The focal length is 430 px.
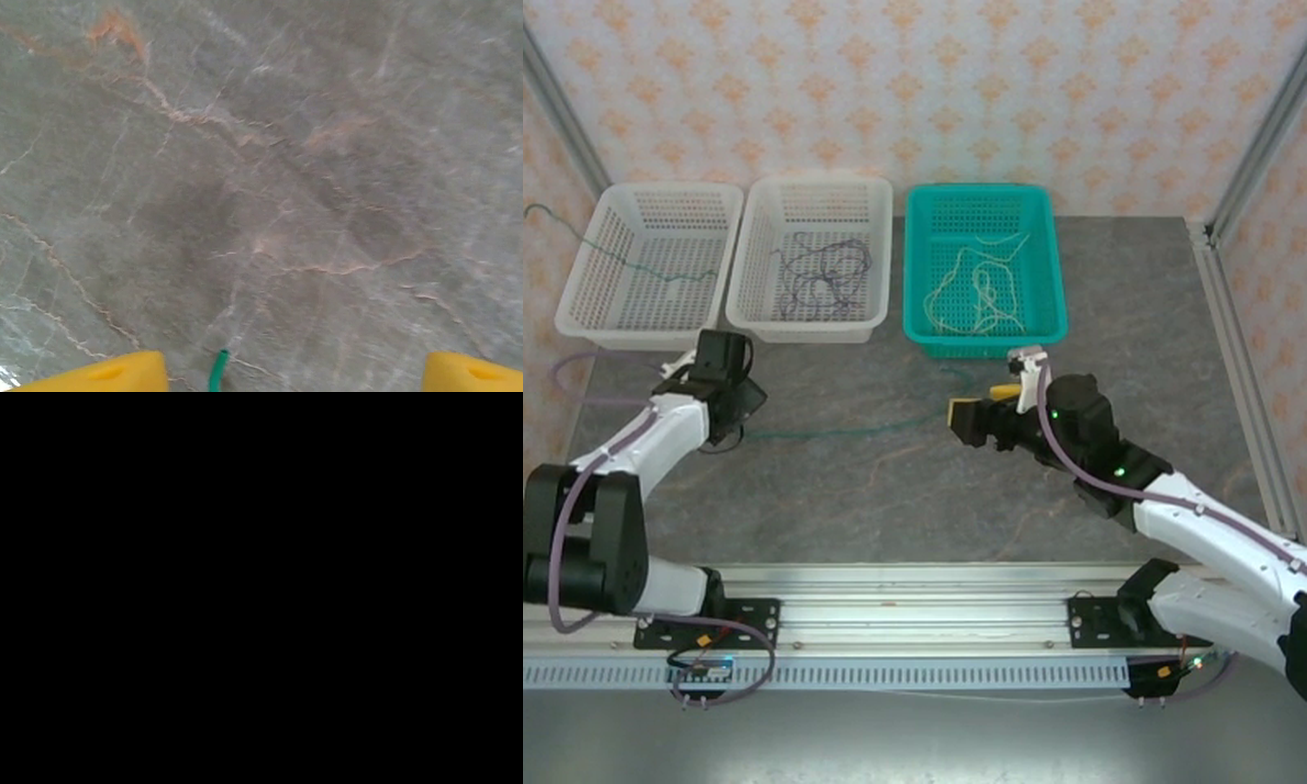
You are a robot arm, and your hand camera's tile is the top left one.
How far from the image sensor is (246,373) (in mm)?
138

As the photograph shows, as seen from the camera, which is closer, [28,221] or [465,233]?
[28,221]

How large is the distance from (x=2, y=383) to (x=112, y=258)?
0.047 meters

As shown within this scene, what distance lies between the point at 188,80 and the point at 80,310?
78 mm

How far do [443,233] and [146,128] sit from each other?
0.354ft

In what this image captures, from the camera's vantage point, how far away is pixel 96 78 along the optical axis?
0.447 feet

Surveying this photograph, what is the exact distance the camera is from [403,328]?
0.148m

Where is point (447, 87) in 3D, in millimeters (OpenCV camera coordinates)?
(68, -40, 155)

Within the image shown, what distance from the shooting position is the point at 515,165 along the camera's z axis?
0.519 ft

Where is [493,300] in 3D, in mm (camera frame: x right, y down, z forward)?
(86, 39, 154)

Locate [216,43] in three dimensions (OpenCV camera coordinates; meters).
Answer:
(-0.015, -0.049, 0.143)

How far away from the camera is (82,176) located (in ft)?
0.439

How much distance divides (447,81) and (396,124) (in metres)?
0.027

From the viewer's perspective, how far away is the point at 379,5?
15.2 centimetres

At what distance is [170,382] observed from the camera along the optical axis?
135 mm

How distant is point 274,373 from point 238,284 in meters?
0.032

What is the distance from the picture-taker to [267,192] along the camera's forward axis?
0.143 m

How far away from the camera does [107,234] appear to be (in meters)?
0.134

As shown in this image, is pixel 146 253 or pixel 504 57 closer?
pixel 146 253

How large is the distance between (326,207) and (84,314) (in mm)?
83
